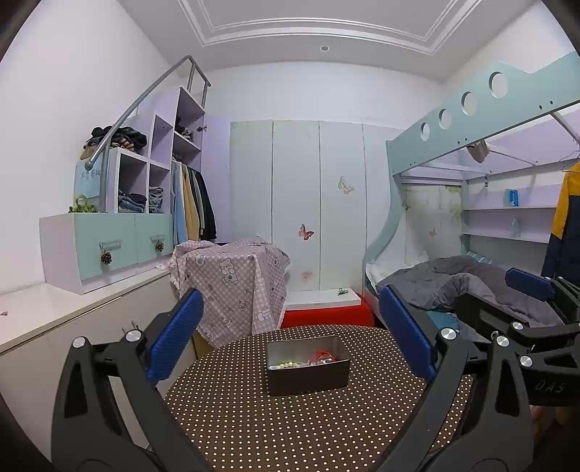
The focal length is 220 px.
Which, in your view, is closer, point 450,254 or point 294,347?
point 294,347

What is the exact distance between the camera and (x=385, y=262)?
179.2cm

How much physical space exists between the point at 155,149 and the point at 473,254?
277.8 centimetres

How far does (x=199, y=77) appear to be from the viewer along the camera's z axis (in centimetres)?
170.2

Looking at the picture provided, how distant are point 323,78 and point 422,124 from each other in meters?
1.10

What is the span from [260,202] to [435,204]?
62.30 inches

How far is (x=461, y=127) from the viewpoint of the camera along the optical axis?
811 millimetres

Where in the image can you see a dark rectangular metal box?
(308,367)

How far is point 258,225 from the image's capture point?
1802 mm

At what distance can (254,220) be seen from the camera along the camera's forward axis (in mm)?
1800

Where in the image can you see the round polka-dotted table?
[290,428]

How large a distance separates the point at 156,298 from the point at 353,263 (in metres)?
1.49

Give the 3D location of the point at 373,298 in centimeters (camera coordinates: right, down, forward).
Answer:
(61.9, 55.1, 154.1)

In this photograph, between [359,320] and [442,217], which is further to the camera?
[442,217]

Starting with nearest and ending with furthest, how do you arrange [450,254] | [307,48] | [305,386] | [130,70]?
[305,386] → [130,70] → [307,48] → [450,254]

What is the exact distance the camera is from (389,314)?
0.10 meters

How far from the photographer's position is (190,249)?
47.45 inches

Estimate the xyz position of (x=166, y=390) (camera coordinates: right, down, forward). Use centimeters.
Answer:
(-59.7, 79.0, 73.0)

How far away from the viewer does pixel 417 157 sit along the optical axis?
1.31 metres
